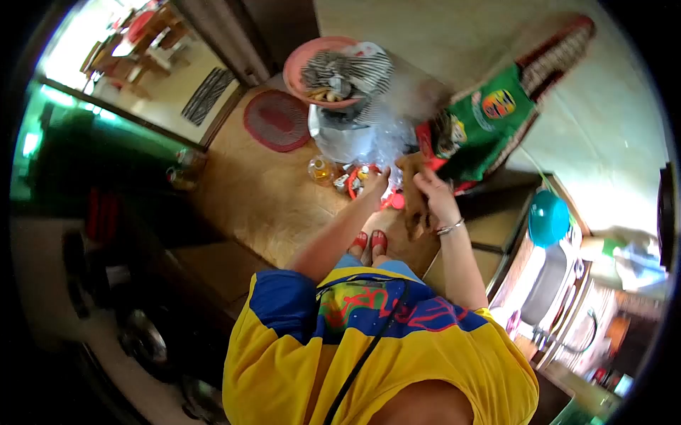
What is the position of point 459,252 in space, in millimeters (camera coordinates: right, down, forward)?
(225, 70, 369)

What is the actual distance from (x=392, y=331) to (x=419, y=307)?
85 millimetres

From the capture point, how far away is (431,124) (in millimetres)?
709

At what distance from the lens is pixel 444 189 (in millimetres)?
385

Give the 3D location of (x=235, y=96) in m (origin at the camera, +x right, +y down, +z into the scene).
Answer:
(-0.881, -0.993, 1.440)

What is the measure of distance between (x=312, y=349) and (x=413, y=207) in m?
0.33

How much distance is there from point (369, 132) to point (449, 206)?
0.65 metres

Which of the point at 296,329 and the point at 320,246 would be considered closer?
the point at 296,329

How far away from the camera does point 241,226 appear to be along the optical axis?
4.751ft

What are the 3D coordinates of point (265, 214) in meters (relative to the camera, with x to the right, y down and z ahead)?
(-0.536, -0.011, 1.442)

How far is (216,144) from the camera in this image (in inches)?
56.91

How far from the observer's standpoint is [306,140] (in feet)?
4.79

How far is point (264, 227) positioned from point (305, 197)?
1.188 feet

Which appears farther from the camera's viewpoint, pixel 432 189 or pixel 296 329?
pixel 432 189

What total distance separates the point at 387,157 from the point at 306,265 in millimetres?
811

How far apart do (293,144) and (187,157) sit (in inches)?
33.00

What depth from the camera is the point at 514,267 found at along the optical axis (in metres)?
0.57

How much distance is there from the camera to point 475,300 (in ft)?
1.17

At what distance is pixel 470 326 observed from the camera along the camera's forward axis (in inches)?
9.82

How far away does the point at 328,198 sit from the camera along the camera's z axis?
1.52 meters
